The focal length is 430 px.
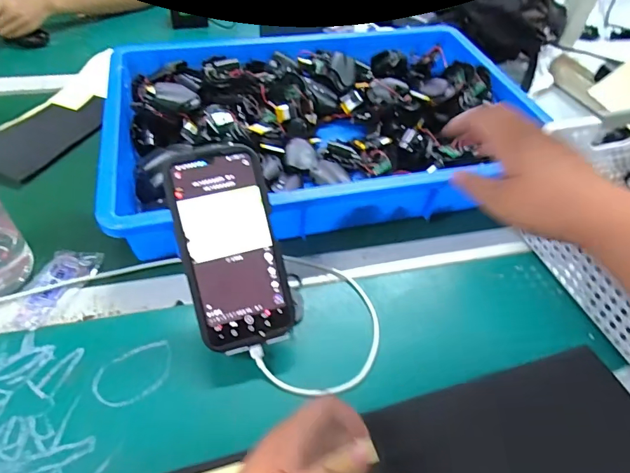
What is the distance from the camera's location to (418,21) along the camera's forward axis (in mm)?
835

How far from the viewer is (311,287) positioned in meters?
0.456

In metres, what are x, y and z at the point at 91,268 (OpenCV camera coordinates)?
(-0.239, 0.034, 0.457)

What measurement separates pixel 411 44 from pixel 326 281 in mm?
503

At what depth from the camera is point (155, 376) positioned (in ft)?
1.257

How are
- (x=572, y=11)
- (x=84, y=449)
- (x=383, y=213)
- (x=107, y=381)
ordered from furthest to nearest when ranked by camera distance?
(x=572, y=11) > (x=383, y=213) > (x=107, y=381) > (x=84, y=449)

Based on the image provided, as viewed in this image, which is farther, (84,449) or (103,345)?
(103,345)

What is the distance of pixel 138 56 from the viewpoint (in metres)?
0.643

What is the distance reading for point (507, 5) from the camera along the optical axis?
30.85 inches

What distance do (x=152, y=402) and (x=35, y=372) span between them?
0.358 feet

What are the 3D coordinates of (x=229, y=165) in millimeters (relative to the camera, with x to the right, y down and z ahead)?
(-75, -62, 378)

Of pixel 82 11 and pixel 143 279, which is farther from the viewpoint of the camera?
pixel 82 11

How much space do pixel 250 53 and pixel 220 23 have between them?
25.0 cm

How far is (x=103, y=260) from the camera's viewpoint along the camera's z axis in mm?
466

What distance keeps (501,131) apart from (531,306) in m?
0.207

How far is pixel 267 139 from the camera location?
57.1 centimetres

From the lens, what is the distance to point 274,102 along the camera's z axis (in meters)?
0.624

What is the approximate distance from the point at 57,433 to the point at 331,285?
27.5 cm

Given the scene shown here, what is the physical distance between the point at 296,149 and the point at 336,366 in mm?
302

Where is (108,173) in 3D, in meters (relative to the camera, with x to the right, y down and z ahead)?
(-0.219, -0.067, 0.455)

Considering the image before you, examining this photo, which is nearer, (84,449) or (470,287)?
(84,449)

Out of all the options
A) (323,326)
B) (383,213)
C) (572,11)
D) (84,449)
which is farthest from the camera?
(572,11)

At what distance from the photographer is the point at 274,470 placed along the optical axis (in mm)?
267
